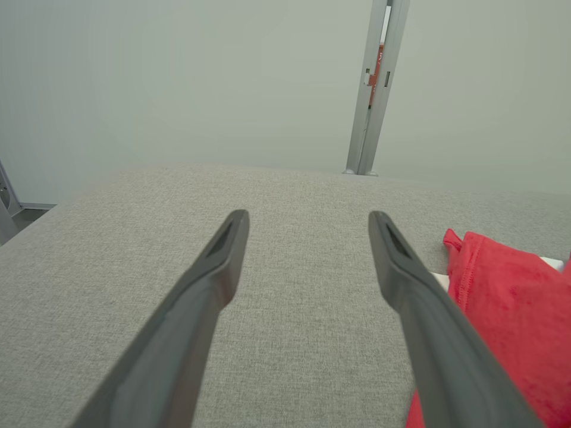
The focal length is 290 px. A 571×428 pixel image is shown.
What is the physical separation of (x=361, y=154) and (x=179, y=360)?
778mm

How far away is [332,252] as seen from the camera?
29.2cm

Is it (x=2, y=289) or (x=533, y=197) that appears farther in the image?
(x=533, y=197)

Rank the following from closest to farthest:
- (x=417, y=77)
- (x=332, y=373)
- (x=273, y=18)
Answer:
(x=332, y=373), (x=273, y=18), (x=417, y=77)

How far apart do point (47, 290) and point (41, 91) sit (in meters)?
0.71

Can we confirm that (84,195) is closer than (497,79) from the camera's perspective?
Yes

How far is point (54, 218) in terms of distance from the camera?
1.158 feet

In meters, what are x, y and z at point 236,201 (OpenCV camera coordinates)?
(-0.061, -0.017, 0.370)

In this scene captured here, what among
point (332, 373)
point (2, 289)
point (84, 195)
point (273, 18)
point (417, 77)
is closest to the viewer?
point (332, 373)

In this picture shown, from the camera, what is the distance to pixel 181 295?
7.2cm

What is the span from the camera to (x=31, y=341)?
0.691ft

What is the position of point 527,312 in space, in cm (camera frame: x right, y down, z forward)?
(16.3, 6.7, 18.4)

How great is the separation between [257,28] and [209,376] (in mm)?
677

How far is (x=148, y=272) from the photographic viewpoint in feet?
0.88

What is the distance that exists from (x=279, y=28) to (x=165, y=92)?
1.032 feet

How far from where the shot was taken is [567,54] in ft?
2.02

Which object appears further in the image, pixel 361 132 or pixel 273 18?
pixel 361 132

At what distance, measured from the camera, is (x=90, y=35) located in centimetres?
64.4

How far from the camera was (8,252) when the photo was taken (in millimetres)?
299

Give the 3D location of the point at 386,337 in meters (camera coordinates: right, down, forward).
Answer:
(0.077, 0.094, 0.219)

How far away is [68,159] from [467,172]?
1117 millimetres

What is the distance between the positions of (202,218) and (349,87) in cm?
53.2

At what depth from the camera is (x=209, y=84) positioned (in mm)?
695
